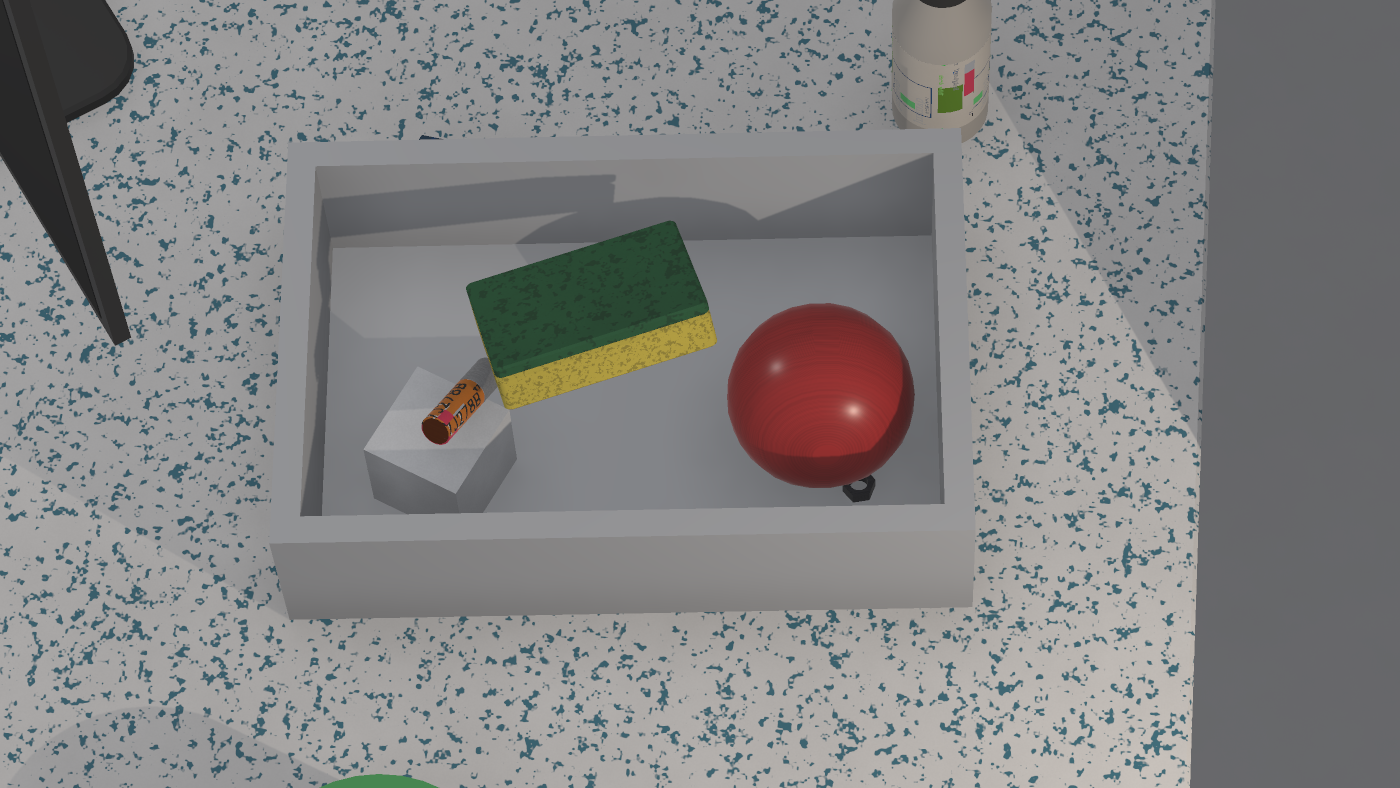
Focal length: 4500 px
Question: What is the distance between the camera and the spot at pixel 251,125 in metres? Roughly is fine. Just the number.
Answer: 2.1

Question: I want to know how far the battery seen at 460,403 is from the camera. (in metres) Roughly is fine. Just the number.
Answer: 1.9

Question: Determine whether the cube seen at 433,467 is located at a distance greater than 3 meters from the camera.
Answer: No.

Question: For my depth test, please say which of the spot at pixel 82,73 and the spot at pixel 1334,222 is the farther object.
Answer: spot at pixel 1334,222

